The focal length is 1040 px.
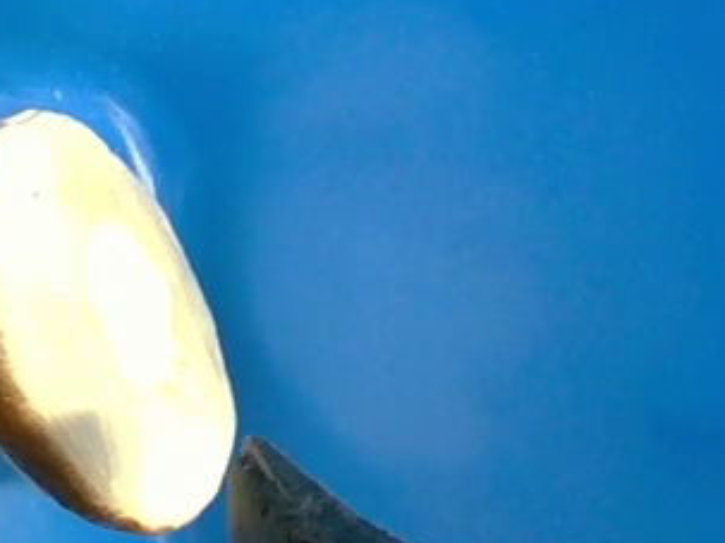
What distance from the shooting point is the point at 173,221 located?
0.732 ft

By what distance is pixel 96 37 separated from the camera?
0.192 meters

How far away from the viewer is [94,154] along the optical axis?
18.0cm

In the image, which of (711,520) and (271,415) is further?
(271,415)

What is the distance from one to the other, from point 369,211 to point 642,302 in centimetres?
5.0

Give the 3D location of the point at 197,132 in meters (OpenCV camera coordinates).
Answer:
(-0.034, -0.029, 0.216)

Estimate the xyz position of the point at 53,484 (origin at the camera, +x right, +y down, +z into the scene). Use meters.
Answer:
(-0.048, 0.034, 0.157)

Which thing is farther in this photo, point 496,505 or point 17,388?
point 496,505

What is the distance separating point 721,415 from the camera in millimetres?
171

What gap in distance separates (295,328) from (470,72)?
6.0 centimetres

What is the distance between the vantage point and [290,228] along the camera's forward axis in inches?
8.24

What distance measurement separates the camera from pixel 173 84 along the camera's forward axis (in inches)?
8.27

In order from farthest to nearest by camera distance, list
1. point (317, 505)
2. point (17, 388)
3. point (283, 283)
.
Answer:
1. point (283, 283)
2. point (17, 388)
3. point (317, 505)

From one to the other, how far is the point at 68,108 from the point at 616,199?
0.104 m

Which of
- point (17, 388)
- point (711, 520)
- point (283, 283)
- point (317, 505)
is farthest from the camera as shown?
point (283, 283)

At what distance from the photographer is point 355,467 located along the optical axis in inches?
8.08

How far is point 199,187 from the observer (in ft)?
0.718

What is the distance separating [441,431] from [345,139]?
0.056 m

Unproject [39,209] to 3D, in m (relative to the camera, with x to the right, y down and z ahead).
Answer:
(-0.051, -0.010, 0.159)

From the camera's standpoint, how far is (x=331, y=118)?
20.0 centimetres

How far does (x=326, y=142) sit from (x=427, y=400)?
5.2cm

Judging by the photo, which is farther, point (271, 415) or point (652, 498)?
point (271, 415)

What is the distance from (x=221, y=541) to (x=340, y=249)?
0.229ft
